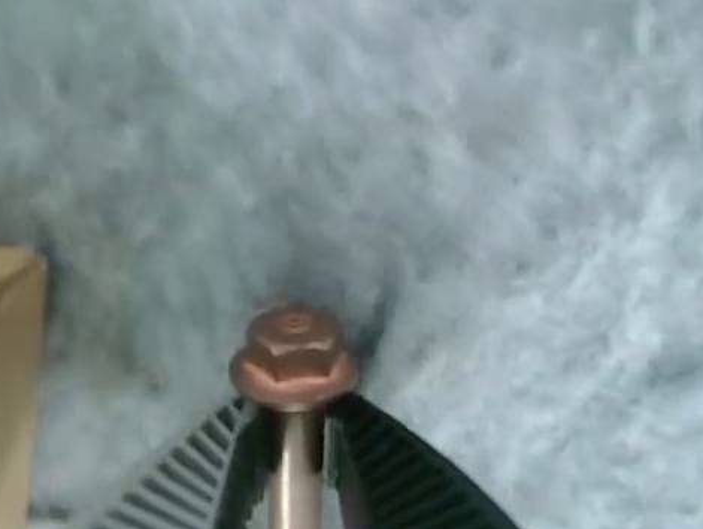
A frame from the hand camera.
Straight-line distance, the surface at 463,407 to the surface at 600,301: 3.4cm.
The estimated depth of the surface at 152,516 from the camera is 8.8cm.
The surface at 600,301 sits 12.7cm from the camera.
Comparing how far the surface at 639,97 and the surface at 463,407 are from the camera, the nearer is the surface at 639,97.
